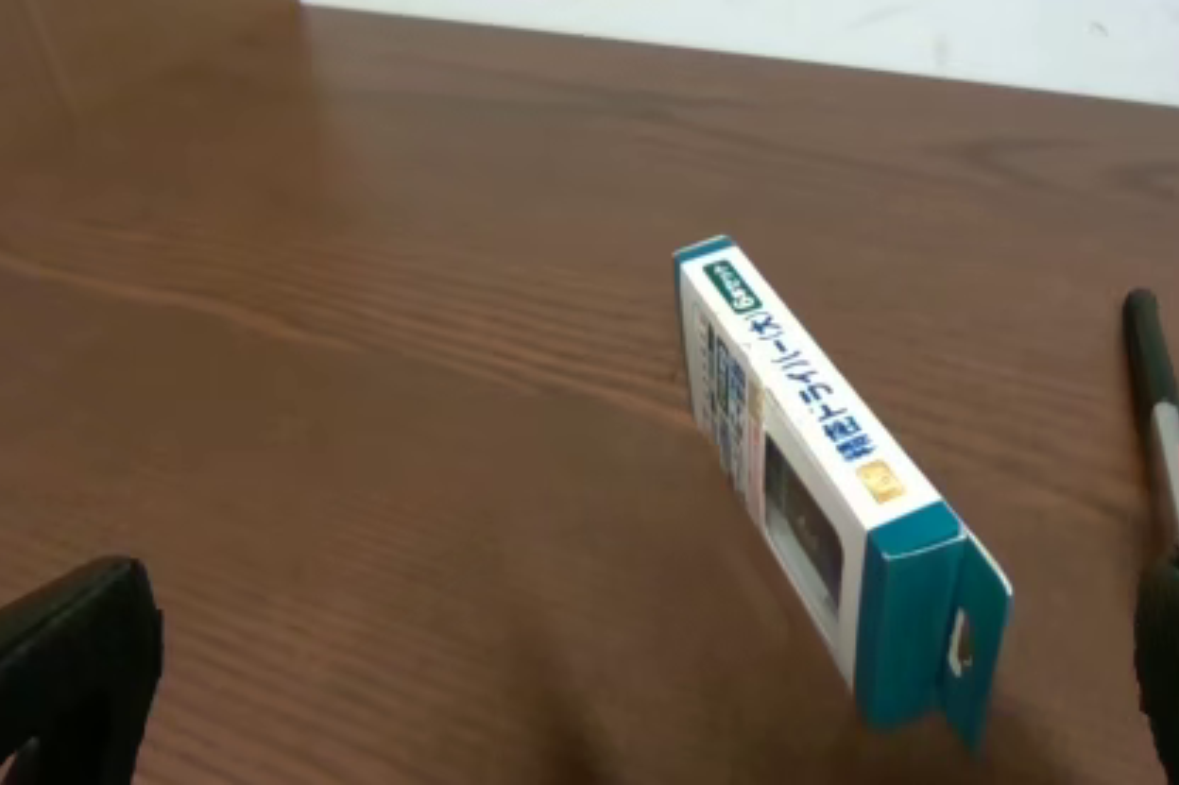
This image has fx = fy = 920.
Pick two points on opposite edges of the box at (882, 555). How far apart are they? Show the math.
Real span ≈ 15.8 cm
Opposite edges: (706, 242), (980, 729)
Apparent span = √((980 − 706)² + (729 − 242)²) = 559 px
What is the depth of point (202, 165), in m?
0.513
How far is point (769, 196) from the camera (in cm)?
48.2
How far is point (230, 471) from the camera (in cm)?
32.9
